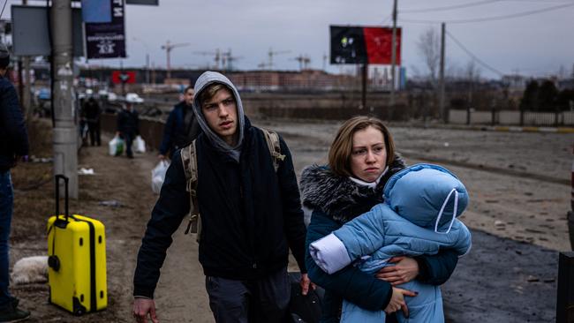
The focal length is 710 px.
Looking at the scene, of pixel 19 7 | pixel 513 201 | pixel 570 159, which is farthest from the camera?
pixel 570 159

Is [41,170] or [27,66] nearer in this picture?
[41,170]

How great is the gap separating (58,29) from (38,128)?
1273cm

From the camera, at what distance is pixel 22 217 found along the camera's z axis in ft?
31.4

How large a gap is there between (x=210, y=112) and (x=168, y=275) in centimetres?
414

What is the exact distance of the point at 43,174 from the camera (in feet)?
49.1

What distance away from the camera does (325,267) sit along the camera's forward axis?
8.52 feet

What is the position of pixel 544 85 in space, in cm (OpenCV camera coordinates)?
(1725, -512, 4762)

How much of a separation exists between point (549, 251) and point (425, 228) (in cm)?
626

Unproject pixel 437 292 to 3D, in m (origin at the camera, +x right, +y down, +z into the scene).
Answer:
(0.59, 0.51, 2.77)

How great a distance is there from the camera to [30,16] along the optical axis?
10273 mm

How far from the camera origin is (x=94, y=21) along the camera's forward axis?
10.9 metres

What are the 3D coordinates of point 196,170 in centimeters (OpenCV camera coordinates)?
(-42, 4, 326)

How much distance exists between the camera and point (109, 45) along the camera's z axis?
12.8 metres

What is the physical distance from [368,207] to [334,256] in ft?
1.16

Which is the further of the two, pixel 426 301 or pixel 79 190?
pixel 79 190

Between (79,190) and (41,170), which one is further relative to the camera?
(41,170)

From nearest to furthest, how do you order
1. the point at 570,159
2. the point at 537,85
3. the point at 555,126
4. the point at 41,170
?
the point at 41,170 < the point at 570,159 < the point at 555,126 < the point at 537,85

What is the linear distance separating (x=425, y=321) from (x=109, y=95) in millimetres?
62927

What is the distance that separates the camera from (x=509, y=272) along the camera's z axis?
745 cm

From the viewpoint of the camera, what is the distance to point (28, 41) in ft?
33.7

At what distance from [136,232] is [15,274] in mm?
2865

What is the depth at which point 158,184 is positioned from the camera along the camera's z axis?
11.0 meters
